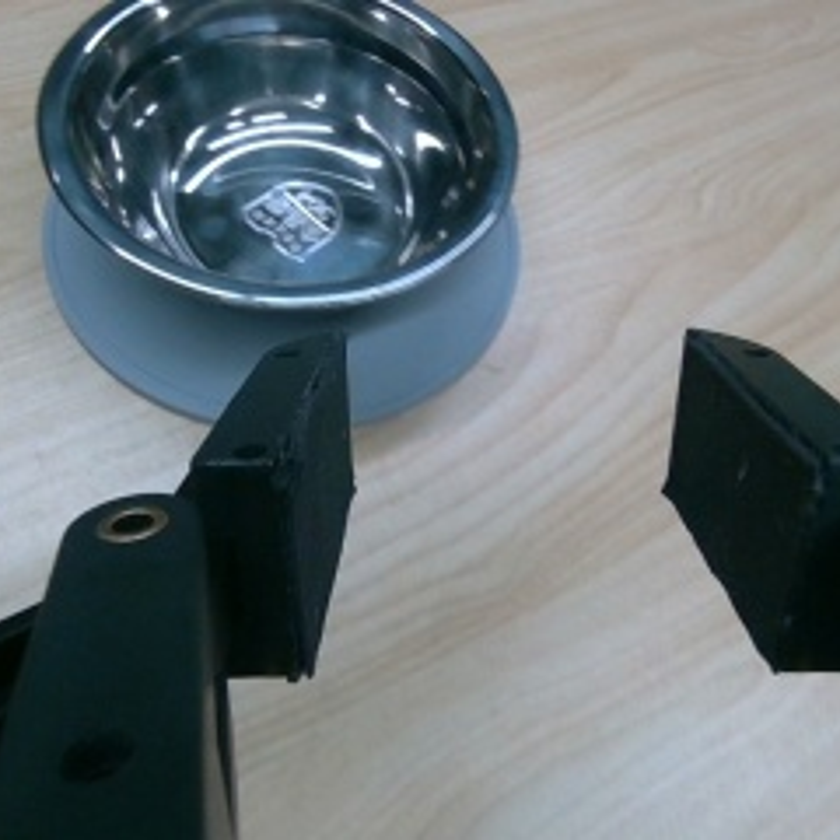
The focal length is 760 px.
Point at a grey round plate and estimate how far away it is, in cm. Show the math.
Location: (173, 341)
Edges: (62, 308), (507, 318)
Span in pixels = √((507 - 62)² + (318 - 308)²) = 445 px
True span ≈ 14.3 cm
Depth = focal length · true span / span in pixels = 760 · 14.3 / 445 = 24.4 cm
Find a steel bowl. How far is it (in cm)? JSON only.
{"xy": [274, 138], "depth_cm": 27.4}
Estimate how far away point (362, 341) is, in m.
0.249
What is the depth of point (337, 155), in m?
0.277
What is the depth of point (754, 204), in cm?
31.6
